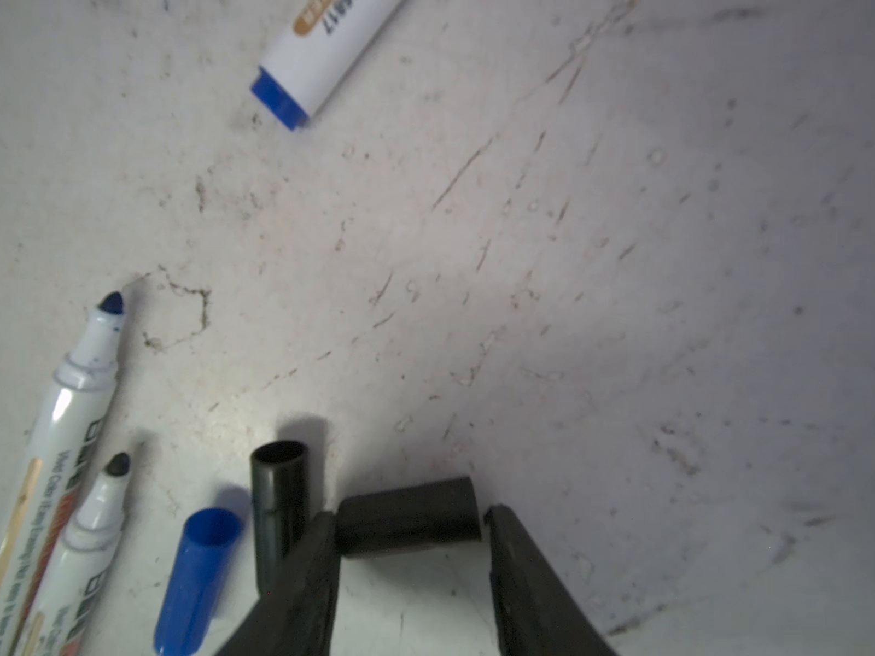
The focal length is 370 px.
1. A puck slides from the blue cap at x=214, y=525 horizontally toward the right border of the image. Will it go over the image's central vertical line?
yes
2. In the camera view, is neither 'the gripper is right of the blue cap at x=214, y=525' nor 'the blue cap at x=214, y=525 is left of the gripper' false?
yes
